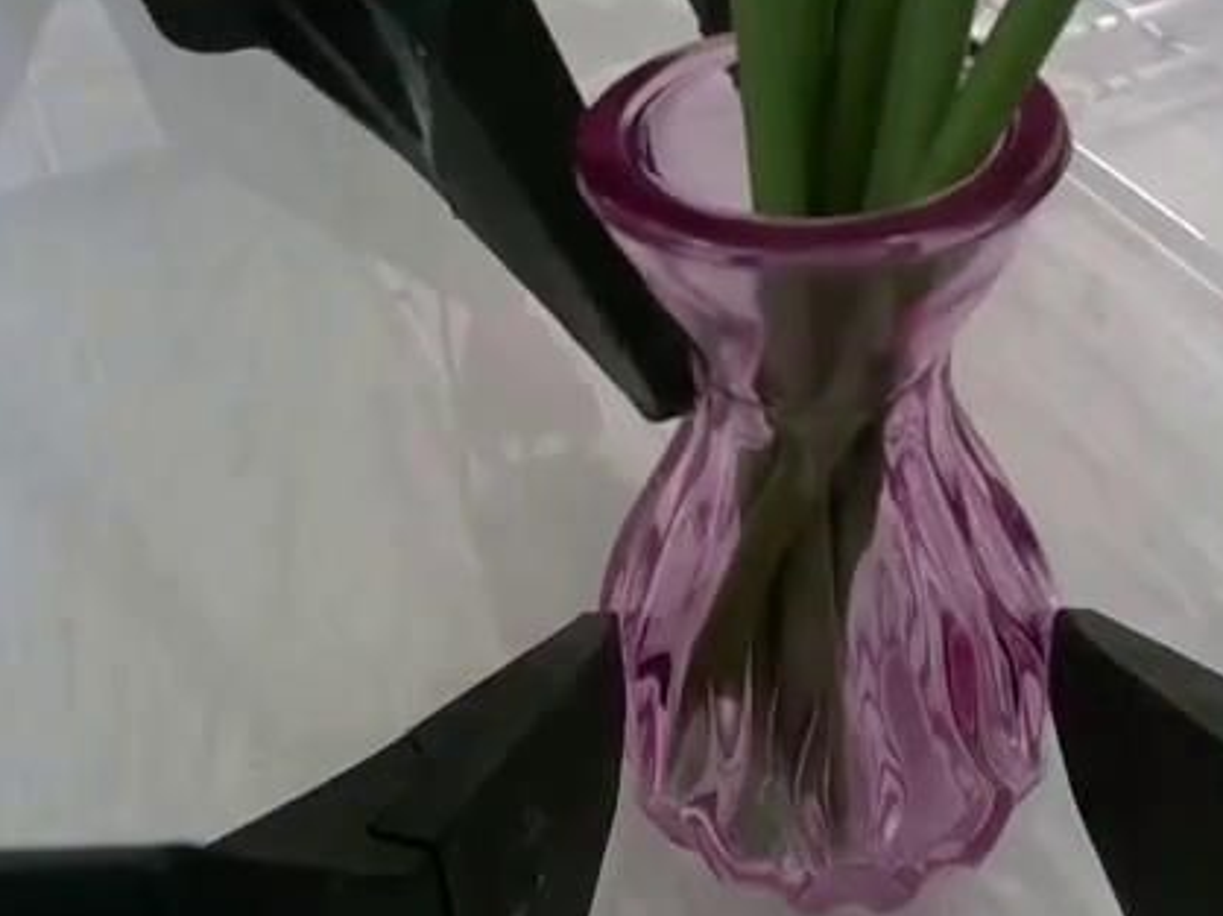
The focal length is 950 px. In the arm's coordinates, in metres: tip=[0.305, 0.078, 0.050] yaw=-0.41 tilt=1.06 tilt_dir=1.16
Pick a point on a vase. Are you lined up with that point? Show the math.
Vase: pixel (835, 595)
Where the gripper would land if lowered straight down: (844, 656)
Offset right in the picture ≈ -0.002 m
Offset up in the picture ≈ 0.001 m
Picture right, in the arm's axes = (cos(yaw), sin(yaw)) = (cos(-0.41), sin(-0.41)) = (0.917, -0.399)
Picture up, in the arm's axes = (-sin(yaw), cos(yaw)) = (0.399, 0.917)
Move = offset right × picture right + offset up × picture up = -0.002 × (0.917, -0.399) + 0.001 × (0.399, 0.917) = (-0.001, 0.002) m
New position = tip + move = (0.305, 0.078) + (-0.001, 0.002) = (0.304, 0.080) m
Length of the move = √((-0.001)² + 0.002²) = 0.002 m
Lined up (within 0.02 m)? 0.002 < 0.02, so yes
